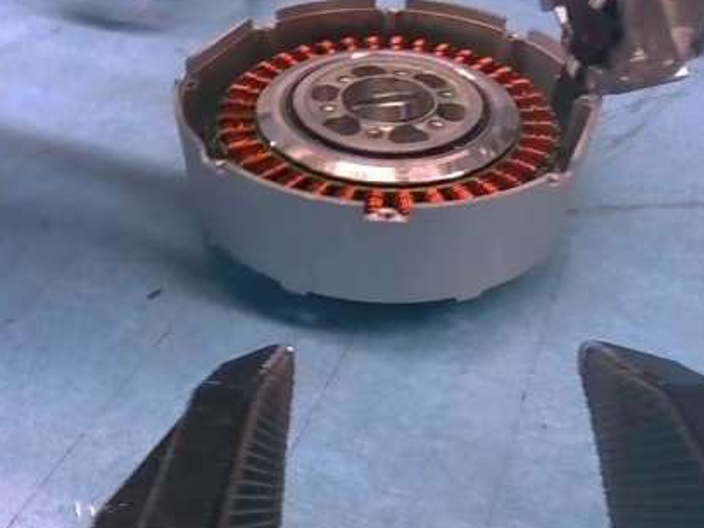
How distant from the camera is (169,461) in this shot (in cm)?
6.9

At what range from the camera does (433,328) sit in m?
0.15

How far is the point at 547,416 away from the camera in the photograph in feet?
0.44

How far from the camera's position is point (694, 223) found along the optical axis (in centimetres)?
18.0

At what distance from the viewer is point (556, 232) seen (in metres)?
0.15

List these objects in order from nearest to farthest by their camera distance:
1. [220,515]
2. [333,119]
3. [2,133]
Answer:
1. [220,515]
2. [333,119]
3. [2,133]

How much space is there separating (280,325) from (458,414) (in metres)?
0.04

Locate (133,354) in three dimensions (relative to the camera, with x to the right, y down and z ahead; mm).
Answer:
(-46, 19, 145)

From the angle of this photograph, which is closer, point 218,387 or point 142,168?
point 218,387

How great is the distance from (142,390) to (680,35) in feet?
0.40

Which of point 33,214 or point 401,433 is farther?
point 33,214

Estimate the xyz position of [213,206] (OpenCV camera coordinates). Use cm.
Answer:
(-3.0, -1.2, 14.8)

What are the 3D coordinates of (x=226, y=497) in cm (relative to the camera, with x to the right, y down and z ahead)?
(-1.2, 2.2, 6.4)

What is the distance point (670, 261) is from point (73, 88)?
18.4 centimetres

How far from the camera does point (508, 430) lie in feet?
0.44

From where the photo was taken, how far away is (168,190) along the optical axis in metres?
0.18

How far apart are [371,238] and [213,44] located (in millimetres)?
74

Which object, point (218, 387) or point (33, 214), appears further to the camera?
point (33, 214)

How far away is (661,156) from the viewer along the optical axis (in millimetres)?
201

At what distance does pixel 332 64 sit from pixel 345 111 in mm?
23

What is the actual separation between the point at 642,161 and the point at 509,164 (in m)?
0.07

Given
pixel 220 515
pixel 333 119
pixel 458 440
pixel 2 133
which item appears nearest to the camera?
pixel 220 515

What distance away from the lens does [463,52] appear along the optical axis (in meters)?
0.19
